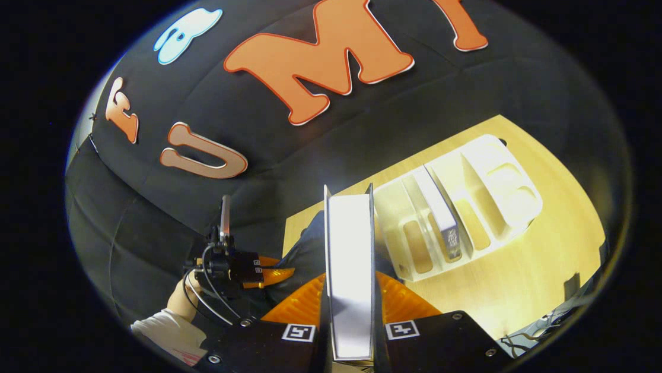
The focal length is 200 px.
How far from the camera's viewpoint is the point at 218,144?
0.447m

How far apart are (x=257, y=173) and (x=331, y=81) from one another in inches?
15.63

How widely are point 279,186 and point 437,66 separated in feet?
2.193

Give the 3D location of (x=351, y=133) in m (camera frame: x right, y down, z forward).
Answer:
(0.057, -0.174, 0.526)

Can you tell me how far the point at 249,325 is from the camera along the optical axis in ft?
0.196

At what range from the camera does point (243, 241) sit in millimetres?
822

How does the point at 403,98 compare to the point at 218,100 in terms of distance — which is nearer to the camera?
the point at 218,100

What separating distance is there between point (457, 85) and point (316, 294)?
61.9 cm

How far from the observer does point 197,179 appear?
53.3 cm

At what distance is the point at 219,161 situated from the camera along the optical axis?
0.506 m

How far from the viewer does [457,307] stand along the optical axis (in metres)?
0.295

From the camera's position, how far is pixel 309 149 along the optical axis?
55.7cm

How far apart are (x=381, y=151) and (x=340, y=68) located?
352mm

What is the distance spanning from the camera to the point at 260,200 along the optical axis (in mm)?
721

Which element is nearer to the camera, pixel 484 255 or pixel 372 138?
pixel 484 255

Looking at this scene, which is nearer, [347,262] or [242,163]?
[347,262]

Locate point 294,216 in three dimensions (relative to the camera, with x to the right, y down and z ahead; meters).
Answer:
(-0.173, 0.159, 0.875)

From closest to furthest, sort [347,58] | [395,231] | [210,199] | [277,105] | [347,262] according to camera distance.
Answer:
1. [347,262]
2. [347,58]
3. [277,105]
4. [395,231]
5. [210,199]

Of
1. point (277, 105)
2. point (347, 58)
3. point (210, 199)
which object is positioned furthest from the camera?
point (210, 199)

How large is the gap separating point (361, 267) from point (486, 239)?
0.441 m

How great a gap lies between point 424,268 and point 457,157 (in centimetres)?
32.5

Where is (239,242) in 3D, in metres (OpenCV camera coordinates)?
(-0.447, 0.301, 0.812)

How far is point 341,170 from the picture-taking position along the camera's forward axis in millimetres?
668
